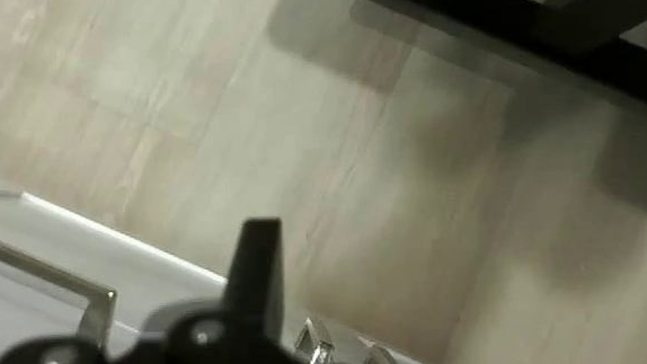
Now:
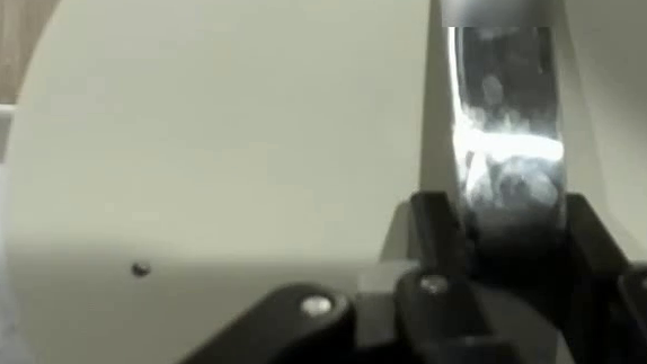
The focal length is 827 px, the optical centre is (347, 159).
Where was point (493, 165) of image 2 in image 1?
out of view
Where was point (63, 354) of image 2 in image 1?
out of view
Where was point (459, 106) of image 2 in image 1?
out of view
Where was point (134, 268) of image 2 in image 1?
out of view
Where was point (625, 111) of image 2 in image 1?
out of view
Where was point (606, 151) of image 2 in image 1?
out of view
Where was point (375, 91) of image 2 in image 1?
out of view
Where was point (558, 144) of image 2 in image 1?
out of view
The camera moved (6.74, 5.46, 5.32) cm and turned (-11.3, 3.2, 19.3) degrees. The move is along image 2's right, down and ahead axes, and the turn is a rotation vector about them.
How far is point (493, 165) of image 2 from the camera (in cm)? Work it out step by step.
Same point in image 1: out of view, so can't triangulate
Depth ≈ 15.2 cm
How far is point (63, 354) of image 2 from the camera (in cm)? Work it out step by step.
Same point in image 1: out of view, so can't triangulate
Depth ≈ 17.3 cm
